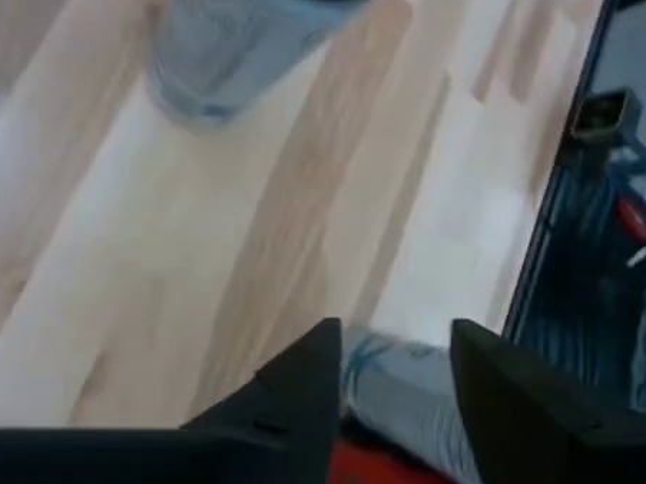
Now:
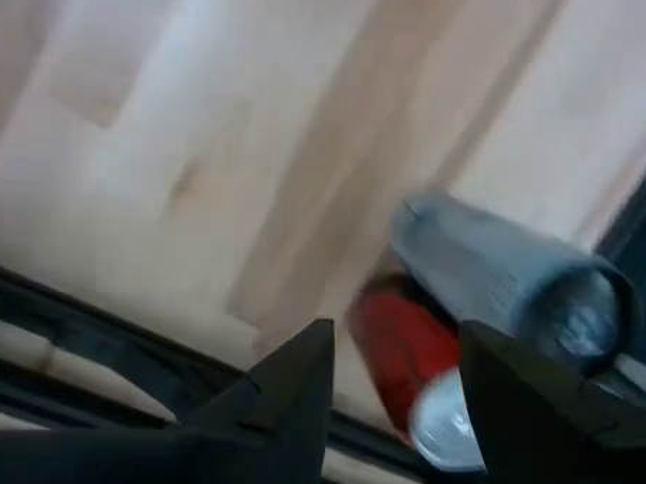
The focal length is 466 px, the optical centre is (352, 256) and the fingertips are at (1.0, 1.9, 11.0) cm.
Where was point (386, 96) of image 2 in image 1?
[298, 248]
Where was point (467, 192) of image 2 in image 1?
[385, 322]
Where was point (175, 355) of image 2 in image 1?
out of view
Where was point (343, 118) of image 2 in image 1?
[262, 271]
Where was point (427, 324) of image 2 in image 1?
[393, 472]
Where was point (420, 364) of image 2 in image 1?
out of view
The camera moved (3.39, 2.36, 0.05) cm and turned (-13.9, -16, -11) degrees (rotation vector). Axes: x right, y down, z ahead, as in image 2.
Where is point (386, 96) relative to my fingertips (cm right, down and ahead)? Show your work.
Same point in image 1: (298, 248)
Lens distortion: small
Corrected for the turn = (298, 248) rotated by (13.9, 16, 11) degrees = (443, 134)
Shift in x = 443 − 386 = 57 px
Pixels from centre = 443 − 352 = 91 px
Depth = (focal length × move right − pixels from centre × move ahead) ÷ shift = (466 × 3.39 − 91 × 0.05) ÷ 57 = (1579.74 − 4.55) ÷ 57 = 1575.19 ÷ 57 = 27.6 cm
Right of the camera = (x − centre x) × depth ÷ focal length = (386 − 352) × 27.6 ÷ 466 = 2.0 cm
Down from the camera = (y − centre y) × depth ÷ focal length = (96 − 256) × 27.6 ÷ 466 = -9.5 cm
Offset = (right, down, depth) − fingertips = (2.0, -9.5, 27.6) − (1.0, 1.9, 11.0) = (1.0, -11.4, 16.6) cm
Between the fingers? no
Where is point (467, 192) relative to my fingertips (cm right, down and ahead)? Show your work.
Same point in image 1: (385, 322)
Lens distortion: small
Corrected for the turn = (385, 322) rotated by (13.9, 16, 11) degrees = (518, 227)
Shift in x = 518 − 467 = 51 px
Pixels from centre = 518 − 352 = 166 px
Depth = (focal length × move right − pixels from centre × move ahead) ÷ shift = (466 × 3.39 − 166 × 0.05) ÷ 51 = (1579.74 − 8.3) ÷ 51 = 1571.44 ÷ 51 = 30.8 cm
Right of the camera = (x − centre x) × depth ÷ focal length = (467 − 352) × 30.8 ÷ 466 = 7.6 cm
Down from the camera = (y − centre y) × depth ÷ focal length = (192 − 256) × 30.8 ÷ 466 = -4.2 cm
Offset = (right, down, depth) − fingertips = (7.6, -4.2, 30.8) − (1.0, 1.9, 11.0) = (6.6, -6.1, 19.8) cm
Between the fingers? no
